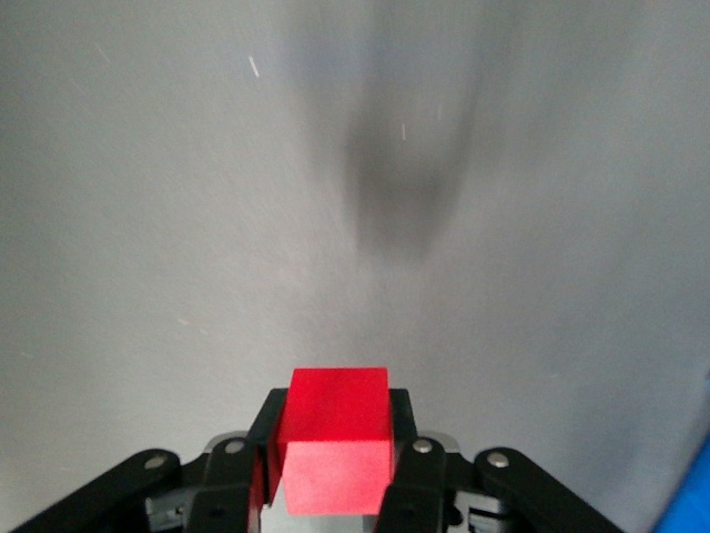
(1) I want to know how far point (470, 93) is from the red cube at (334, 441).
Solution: Estimated: 14.8 cm.
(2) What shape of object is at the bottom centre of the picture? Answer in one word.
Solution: Cube
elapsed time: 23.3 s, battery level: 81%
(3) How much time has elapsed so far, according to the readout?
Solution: 23.3 seconds
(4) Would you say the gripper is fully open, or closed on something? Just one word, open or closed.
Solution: Closed
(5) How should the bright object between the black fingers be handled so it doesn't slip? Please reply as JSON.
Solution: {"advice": "Keep a steady, even grip on two opposite faces, move slowly, and lower it flat onto a surface before letting go."}
